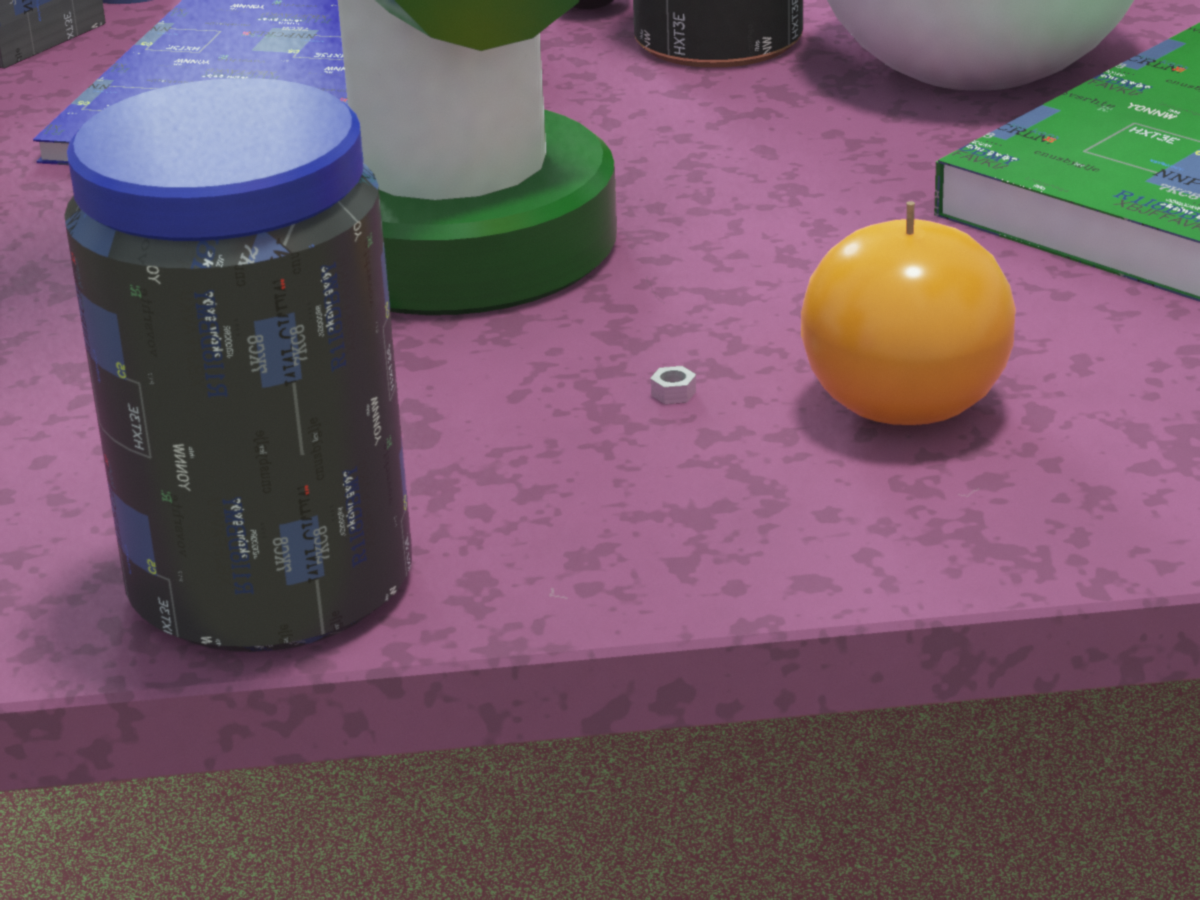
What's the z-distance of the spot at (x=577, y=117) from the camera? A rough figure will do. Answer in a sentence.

The range from the camera to the spot at (x=577, y=117) is 102 cm.

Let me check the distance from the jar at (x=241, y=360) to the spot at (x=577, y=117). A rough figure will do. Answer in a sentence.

The vector from the jar at (x=241, y=360) to the spot at (x=577, y=117) has a length of 40 cm.

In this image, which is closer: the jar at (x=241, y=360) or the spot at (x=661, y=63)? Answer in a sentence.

Comparing the jar at (x=241, y=360) and the spot at (x=661, y=63), the smaller distance from the camera belongs to the jar at (x=241, y=360).

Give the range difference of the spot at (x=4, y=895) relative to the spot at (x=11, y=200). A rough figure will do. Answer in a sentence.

From the camera, the spot at (x=4, y=895) is more distant than the spot at (x=11, y=200) by 85 cm.

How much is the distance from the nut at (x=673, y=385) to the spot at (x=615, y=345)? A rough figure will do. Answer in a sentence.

The spot at (x=615, y=345) lies at a distance from the nut at (x=673, y=385) of about 5 cm.

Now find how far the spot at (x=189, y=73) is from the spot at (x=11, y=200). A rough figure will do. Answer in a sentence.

The 3D distance between the spot at (x=11, y=200) and the spot at (x=189, y=73) comes to 12 cm.

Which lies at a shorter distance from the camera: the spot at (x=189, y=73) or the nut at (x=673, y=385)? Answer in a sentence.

Out of the spot at (x=189, y=73) and the nut at (x=673, y=385), closest to the camera is the nut at (x=673, y=385).

